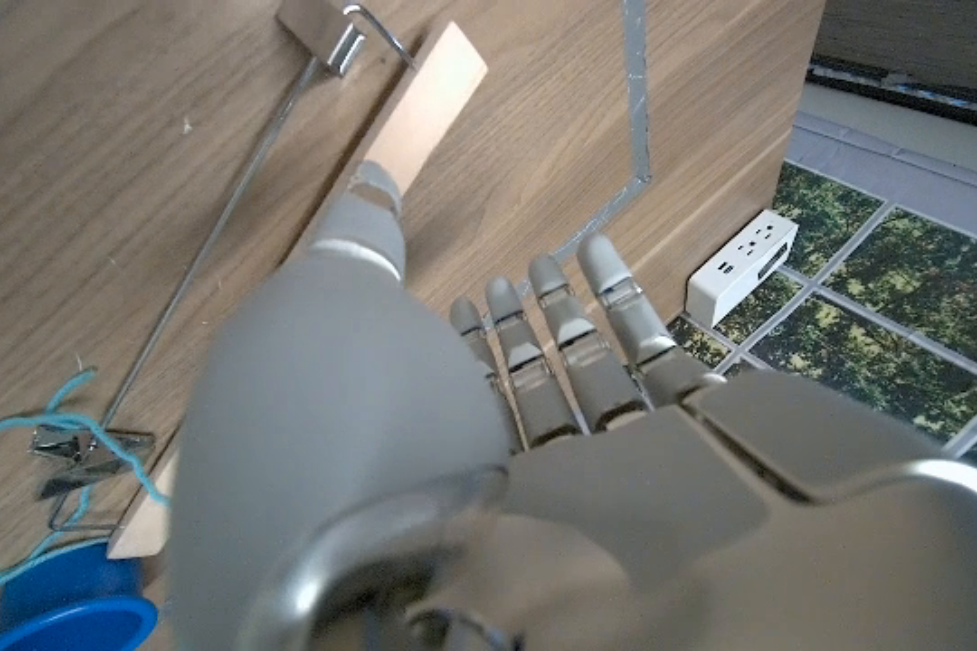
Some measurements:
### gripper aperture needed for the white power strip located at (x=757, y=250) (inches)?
I'd say 2.5 in.

